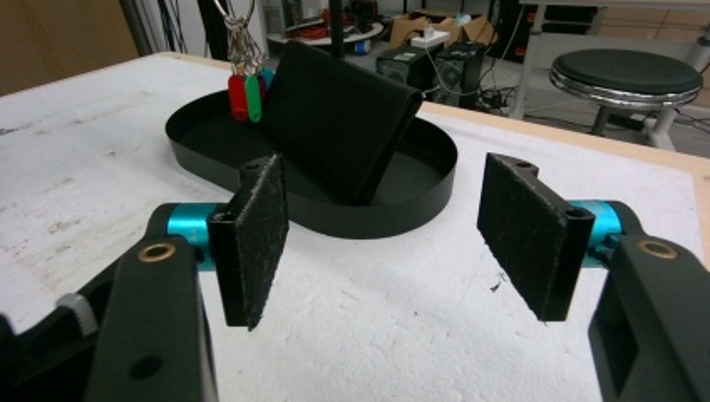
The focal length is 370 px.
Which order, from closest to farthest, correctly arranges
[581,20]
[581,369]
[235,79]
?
[581,369], [235,79], [581,20]

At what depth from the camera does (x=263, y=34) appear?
266.0cm

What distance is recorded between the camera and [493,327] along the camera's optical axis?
200mm

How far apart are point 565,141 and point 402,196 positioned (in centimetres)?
19.7

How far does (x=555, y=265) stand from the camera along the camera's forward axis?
75 mm

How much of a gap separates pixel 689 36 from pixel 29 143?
2.043 m

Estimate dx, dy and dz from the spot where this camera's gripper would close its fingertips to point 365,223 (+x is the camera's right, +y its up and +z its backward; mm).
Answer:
(-1, -9, -138)

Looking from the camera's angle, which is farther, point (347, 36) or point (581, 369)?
point (347, 36)

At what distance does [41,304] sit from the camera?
0.732 ft

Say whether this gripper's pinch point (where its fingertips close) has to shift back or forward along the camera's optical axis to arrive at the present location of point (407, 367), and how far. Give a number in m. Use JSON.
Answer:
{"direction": "forward", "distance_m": 0.072}

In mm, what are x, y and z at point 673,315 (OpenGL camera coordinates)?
(48, -17, -54)

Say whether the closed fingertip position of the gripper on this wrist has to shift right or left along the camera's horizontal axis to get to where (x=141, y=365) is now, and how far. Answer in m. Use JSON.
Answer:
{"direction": "left", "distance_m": 0.038}

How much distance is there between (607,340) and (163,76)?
0.662 metres

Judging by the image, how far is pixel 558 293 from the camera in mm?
78

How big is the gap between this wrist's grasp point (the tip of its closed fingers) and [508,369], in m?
0.124

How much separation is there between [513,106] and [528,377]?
1767 millimetres

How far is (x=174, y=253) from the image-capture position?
0.071 metres

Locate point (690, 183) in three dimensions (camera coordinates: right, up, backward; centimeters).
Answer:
(28.0, 1.4, -30.2)

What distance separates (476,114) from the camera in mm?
443

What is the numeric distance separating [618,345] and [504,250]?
35 millimetres

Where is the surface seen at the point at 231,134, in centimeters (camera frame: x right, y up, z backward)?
(-13.4, 7.2, -39.8)

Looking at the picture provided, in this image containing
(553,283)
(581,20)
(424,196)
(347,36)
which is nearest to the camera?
(553,283)

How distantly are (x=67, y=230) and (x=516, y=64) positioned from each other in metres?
2.741

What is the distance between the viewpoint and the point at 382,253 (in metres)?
0.248

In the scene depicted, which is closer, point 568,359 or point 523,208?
point 523,208

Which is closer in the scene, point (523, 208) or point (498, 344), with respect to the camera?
point (523, 208)

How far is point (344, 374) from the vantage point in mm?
182
